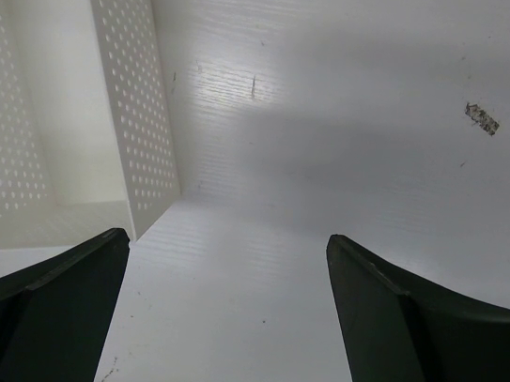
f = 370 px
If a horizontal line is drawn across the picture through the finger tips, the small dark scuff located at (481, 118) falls above it.
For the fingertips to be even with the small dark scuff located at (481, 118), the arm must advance 14 cm.
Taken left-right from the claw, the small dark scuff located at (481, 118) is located 19 cm right.
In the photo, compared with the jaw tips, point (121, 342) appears lower.
